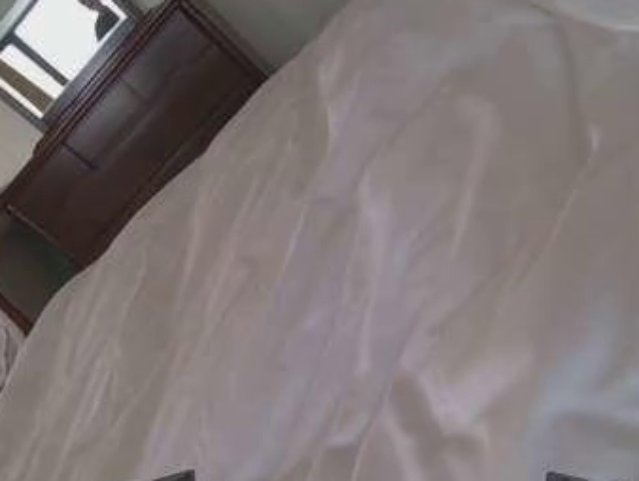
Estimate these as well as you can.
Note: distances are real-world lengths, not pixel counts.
The distance separating the spot at pixel (343, 235) and the spot at pixel (218, 36) is roughly 2.448 m.
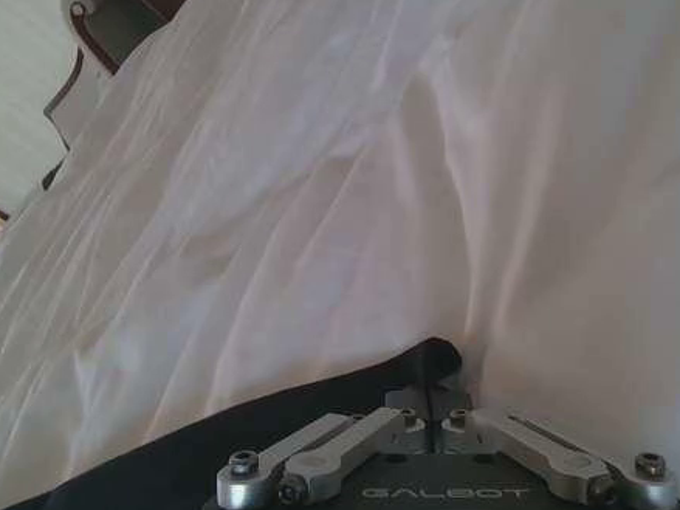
The distance separating the spot at pixel (267, 107) and the spot at pixel (397, 380) is roughly 0.331 m.
